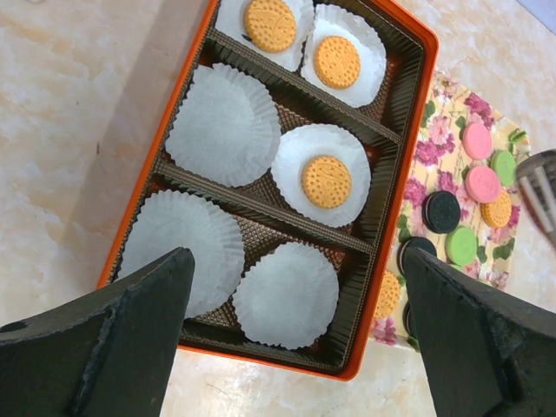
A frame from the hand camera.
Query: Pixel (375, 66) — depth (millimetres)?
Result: ~372 millimetres
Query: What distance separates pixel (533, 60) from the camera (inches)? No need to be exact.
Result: ~20 inches
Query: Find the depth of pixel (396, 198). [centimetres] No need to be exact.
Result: ~33 centimetres
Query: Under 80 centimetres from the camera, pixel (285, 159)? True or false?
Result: True
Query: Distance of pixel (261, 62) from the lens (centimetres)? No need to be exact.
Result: ~28 centimetres
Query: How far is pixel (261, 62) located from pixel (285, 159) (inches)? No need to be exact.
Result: ~3 inches
